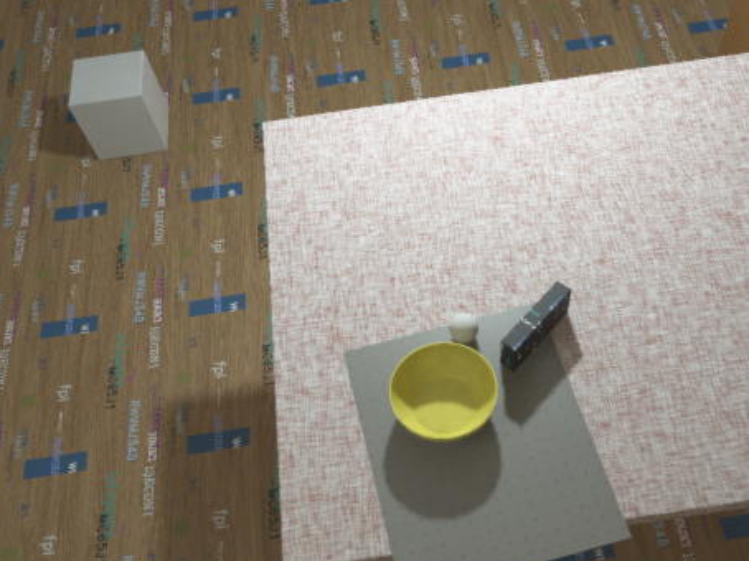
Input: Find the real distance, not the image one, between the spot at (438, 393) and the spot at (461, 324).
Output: 10.7 cm
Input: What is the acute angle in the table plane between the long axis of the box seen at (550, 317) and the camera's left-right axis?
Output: 47 degrees
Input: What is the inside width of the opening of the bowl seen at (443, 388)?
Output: 14.7 cm
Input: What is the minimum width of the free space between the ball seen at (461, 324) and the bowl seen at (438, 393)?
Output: 3.2 cm
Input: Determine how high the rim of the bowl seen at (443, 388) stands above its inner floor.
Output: 5.1 cm
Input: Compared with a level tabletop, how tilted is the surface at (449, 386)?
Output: 1 degree
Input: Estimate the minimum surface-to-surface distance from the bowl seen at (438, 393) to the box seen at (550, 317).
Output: 3.3 cm
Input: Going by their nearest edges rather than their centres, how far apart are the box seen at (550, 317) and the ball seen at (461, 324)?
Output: 5.0 cm
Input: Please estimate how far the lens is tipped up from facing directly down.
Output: 36 degrees
